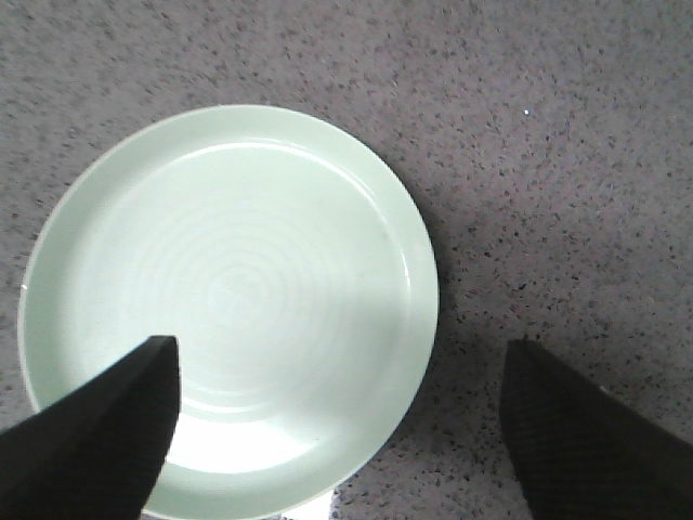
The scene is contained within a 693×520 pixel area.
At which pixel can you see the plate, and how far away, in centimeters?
(229, 304), 26.3 centimeters

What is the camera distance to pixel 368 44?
0.982 ft

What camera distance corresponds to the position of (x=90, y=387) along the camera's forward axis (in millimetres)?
88

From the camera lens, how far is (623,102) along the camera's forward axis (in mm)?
294

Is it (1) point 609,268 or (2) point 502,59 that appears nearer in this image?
(1) point 609,268

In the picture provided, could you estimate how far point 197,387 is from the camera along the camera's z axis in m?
0.252

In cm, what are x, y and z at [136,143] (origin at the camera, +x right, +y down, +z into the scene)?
(-10.6, -4.9, 27.1)

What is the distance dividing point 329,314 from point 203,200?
0.290 ft

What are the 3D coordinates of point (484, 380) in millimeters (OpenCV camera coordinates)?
(66, 67, 255)

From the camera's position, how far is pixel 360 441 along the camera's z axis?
0.771ft

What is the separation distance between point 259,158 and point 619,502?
0.779 ft

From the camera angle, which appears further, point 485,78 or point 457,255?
point 485,78

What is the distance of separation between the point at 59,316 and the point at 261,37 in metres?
0.179

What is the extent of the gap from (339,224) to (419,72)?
0.324ft

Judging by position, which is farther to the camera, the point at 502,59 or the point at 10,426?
the point at 502,59

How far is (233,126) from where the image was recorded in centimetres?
27.6

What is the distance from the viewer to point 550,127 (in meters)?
0.289

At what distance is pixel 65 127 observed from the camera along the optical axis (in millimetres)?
282
